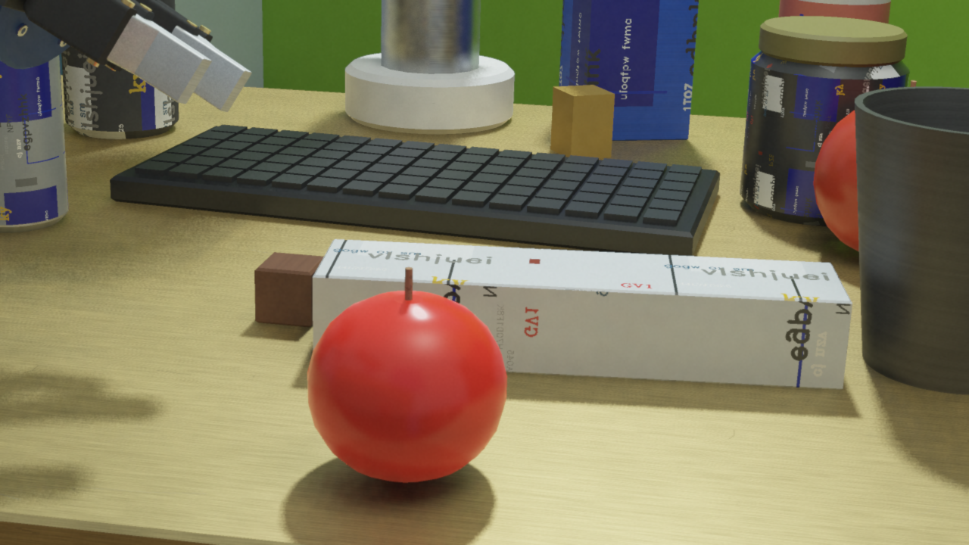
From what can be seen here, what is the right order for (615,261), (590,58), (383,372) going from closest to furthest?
(383,372)
(615,261)
(590,58)

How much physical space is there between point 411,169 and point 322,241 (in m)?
0.09

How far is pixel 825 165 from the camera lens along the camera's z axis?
694 millimetres

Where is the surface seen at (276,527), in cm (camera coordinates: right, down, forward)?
(-6.2, 7.6, 43.6)

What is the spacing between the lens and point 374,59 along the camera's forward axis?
3.239 feet

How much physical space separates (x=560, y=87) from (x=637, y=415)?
0.40 meters

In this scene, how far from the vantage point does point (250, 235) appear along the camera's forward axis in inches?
28.22

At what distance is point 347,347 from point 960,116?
0.944ft

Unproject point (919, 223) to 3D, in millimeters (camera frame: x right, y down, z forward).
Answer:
(157, -18, 531)

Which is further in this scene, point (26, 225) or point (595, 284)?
point (26, 225)

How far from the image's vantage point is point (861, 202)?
0.56m

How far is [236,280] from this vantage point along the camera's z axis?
2.136 ft

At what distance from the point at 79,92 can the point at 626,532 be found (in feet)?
1.84

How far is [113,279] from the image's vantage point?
0.65 m

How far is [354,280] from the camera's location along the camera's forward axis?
1.803 ft

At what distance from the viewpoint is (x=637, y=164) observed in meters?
0.81

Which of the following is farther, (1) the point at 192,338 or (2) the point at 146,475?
(1) the point at 192,338
